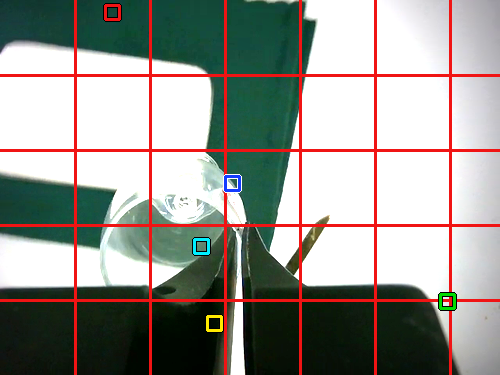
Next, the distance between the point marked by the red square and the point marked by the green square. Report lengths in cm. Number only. 58.7
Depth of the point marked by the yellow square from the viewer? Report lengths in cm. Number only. 5.8
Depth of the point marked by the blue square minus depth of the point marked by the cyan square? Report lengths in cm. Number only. 19.5
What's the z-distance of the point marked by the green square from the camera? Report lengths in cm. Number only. 42.3
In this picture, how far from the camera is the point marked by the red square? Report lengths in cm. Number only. 38.6
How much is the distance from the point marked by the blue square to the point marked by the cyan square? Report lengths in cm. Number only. 20.0
